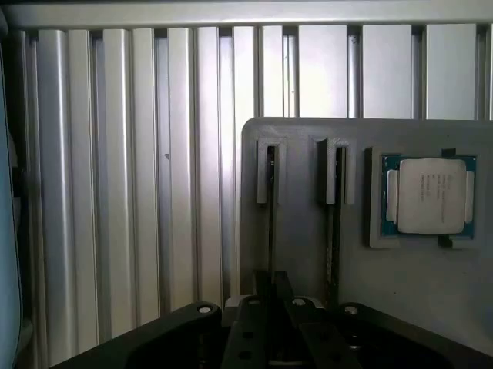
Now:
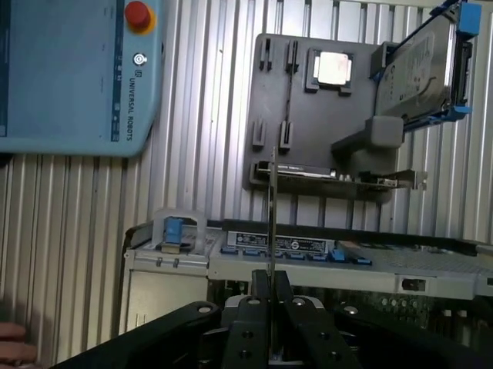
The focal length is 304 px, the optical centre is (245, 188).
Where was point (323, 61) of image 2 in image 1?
[406, 182]
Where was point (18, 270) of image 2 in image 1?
out of view
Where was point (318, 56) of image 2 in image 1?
[394, 169]
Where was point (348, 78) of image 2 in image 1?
[469, 216]
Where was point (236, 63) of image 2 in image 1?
[203, 185]
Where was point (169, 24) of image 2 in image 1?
[50, 111]
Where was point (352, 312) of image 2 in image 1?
on the gripper
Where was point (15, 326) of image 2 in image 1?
out of view
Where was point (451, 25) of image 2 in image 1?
out of view
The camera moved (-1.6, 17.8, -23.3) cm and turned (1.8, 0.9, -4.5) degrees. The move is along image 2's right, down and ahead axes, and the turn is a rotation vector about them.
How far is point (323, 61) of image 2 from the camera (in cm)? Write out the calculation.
Same point in image 1: (406, 182)
Lens distortion: small
Corrected for the turn = (406, 182) rotated by (-1.8, -0.9, 4.5) degrees = (400, 204)
Disparity in y = 204 − 61 = 143 px
Pixels from centre = 204 − 188 = 16 px
Depth = (focal length × move down − pixels from centre × move ahead) / disparity = (304 × 17.8 − 16 × (-23.3)) / 143 = (5411.2 − (-372.8)) / 143 = 5784 / 143 = 40.4 cm
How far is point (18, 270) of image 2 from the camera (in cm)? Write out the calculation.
Same point in image 1: out of view, so can't triangulate
Estimated depth ≈ 41.5 cm
